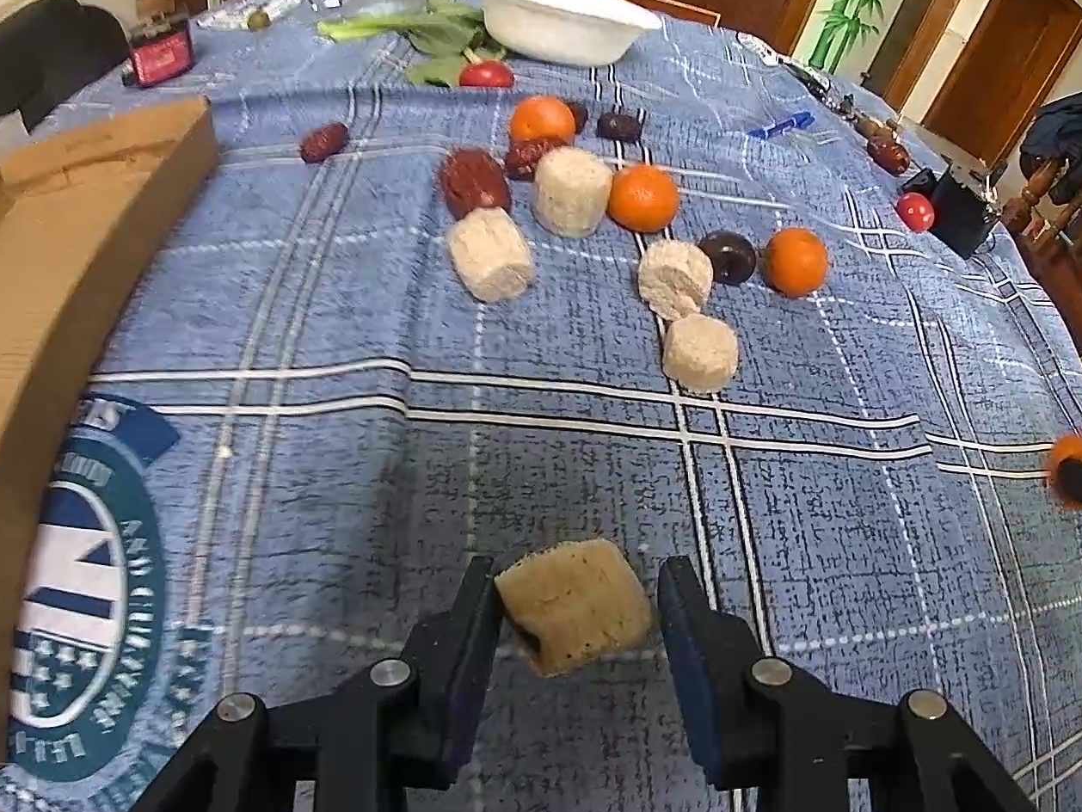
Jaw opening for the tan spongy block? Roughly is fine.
3 centimetres.
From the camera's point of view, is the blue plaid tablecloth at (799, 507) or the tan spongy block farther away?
The blue plaid tablecloth.
